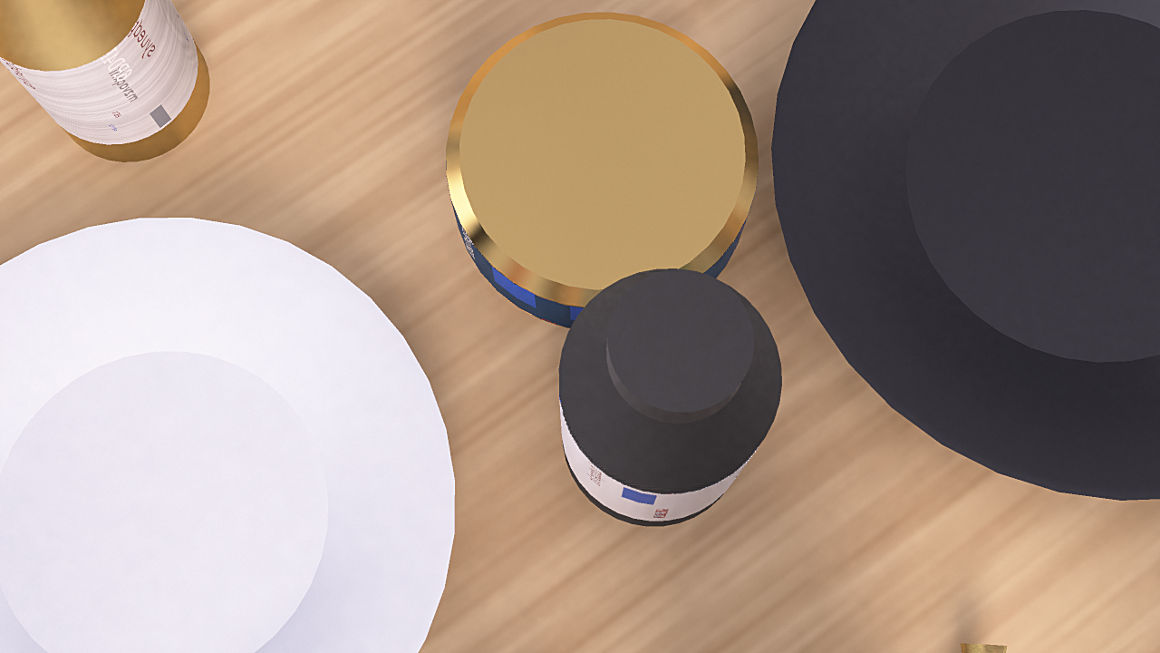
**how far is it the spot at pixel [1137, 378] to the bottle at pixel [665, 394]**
Estimated: 18.0 cm.

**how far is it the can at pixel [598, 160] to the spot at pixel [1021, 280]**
Estimated: 12.7 cm.

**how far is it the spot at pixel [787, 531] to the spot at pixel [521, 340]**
Estimated: 9.2 cm.

